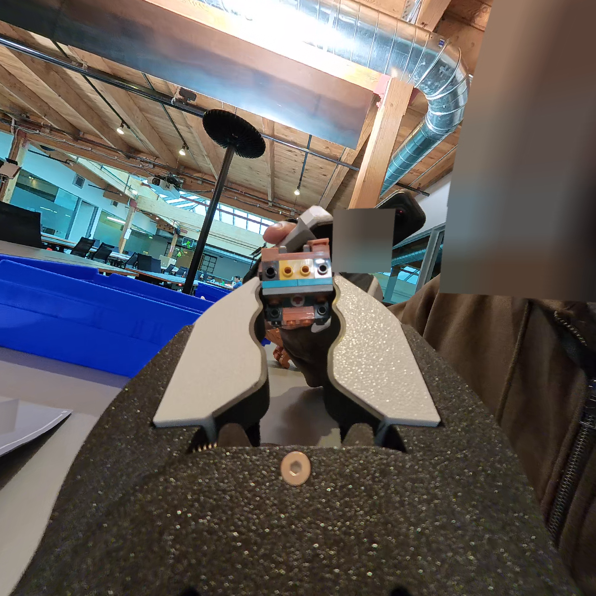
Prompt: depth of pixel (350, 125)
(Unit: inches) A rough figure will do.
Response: 83 in.

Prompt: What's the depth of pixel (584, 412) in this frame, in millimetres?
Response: 181 mm.

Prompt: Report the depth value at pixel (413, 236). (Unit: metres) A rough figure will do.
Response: 3.66 m.

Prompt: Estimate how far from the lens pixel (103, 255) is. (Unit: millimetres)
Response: 4975 mm.

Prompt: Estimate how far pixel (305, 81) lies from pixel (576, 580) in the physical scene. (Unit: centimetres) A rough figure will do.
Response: 271 cm.

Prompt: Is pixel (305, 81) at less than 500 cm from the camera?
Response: Yes.

